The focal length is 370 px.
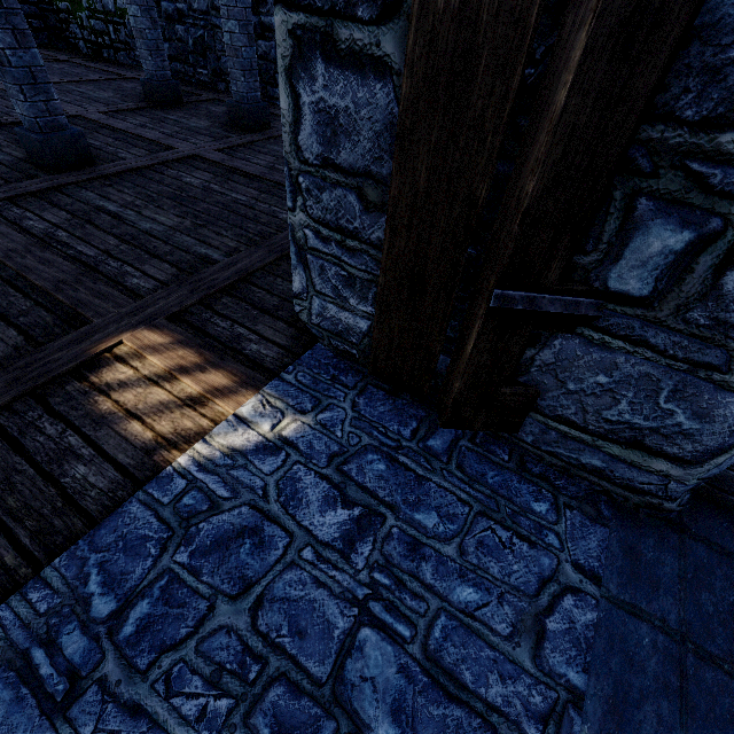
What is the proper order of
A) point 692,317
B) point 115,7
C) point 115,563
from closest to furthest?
point 692,317 < point 115,563 < point 115,7

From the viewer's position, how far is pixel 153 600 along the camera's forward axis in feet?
4.74

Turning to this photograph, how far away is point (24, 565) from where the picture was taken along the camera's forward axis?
1.53 m

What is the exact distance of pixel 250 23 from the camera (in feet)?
19.3

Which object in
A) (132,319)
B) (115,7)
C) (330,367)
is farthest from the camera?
(115,7)

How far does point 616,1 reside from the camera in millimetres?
846

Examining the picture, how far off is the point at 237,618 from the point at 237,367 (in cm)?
141

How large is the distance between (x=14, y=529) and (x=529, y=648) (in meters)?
2.23

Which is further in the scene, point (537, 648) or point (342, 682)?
point (537, 648)

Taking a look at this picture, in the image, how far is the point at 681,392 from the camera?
1424mm

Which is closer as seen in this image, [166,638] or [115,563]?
[166,638]

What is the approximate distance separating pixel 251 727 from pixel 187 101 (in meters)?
10.1

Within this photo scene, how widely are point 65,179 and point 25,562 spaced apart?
15.2 ft

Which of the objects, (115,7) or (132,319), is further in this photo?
(115,7)

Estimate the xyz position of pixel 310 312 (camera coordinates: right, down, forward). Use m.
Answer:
(-0.37, -0.35, 2.38)

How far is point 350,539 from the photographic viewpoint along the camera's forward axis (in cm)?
167

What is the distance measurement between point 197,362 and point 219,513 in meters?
1.07

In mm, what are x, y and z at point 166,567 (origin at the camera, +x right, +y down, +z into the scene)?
(-834, 834, 1530)

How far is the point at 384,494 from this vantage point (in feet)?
6.02

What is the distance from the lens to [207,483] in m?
1.80

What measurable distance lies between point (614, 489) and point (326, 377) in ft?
5.56

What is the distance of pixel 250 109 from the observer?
6.43m

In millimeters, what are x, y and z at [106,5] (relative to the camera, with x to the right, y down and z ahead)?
(-7193, -9975, 10117)
